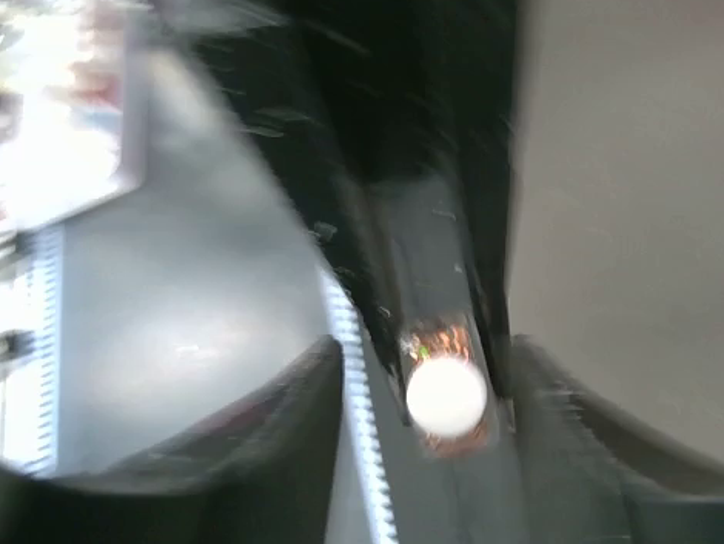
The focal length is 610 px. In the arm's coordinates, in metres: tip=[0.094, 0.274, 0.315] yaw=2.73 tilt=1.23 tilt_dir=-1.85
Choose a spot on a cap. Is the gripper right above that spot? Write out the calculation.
Cap: at (445, 396)
Spot straight below the gripper: (431, 348)
Offset right in the picture ≈ 0.007 m
Offset up in the picture ≈ -0.013 m
Picture right, in the arm's axes = (cos(yaw), sin(yaw)) = (cos(2.73), sin(2.73)) = (-0.916, 0.400)
Picture up, in the arm's axes = (-sin(yaw), cos(yaw)) = (-0.400, -0.916)
Move = offset right × picture right + offset up × picture up = 0.007 × (-0.916, 0.400) + (-0.013) × (-0.400, -0.916) = (-0.001, 0.015) m
Goal = tip + move = (0.094, 0.274) + (-0.001, 0.015) = (0.093, 0.289) m
Distance to move = √((-0.001)² + 0.015²) = 0.015 m
Lined up (within 0.02 m)? 0.015 < 0.02, so yes
